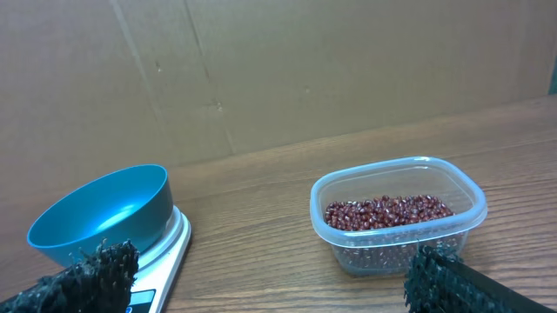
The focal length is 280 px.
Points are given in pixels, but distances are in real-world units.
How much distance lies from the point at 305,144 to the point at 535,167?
373mm

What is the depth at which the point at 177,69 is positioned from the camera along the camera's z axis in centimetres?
58.0

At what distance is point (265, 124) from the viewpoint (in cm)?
61.9

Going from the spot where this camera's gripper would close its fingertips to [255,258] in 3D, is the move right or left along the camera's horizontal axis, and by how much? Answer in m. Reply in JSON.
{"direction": "left", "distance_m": 0.025}

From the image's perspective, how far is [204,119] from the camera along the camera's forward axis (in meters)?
0.62

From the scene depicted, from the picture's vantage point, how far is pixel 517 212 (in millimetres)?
317

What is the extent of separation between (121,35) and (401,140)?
1.909 feet

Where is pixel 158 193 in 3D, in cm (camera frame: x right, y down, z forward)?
(-14.2, 4.6, 34.1)

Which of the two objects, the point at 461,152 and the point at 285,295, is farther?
the point at 461,152

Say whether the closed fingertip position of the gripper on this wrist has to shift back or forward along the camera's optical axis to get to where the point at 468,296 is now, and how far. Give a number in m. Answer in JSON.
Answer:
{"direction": "back", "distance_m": 0.027}

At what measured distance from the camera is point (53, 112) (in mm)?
633

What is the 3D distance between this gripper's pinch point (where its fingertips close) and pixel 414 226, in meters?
0.19

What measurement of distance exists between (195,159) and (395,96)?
0.46 m

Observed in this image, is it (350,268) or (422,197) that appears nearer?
(350,268)

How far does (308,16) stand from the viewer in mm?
525

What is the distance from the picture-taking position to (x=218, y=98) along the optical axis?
1.969ft

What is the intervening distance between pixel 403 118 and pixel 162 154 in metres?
0.55

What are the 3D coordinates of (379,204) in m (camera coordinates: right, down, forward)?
(0.120, 0.058, 0.328)

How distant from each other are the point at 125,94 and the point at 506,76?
0.78 metres

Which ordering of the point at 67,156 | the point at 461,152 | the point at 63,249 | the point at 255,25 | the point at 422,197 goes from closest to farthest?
1. the point at 63,249
2. the point at 422,197
3. the point at 461,152
4. the point at 255,25
5. the point at 67,156

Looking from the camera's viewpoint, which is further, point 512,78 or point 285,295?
point 512,78

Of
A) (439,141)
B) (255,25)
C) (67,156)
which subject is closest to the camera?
(439,141)

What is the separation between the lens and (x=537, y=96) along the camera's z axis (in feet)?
1.83

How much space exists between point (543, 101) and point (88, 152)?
0.97 meters

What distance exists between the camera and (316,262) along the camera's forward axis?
1.057 feet

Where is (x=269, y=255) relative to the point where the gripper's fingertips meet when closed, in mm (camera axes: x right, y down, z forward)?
(-8, 89, 254)

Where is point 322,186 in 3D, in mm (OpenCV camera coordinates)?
(54, 36, 329)
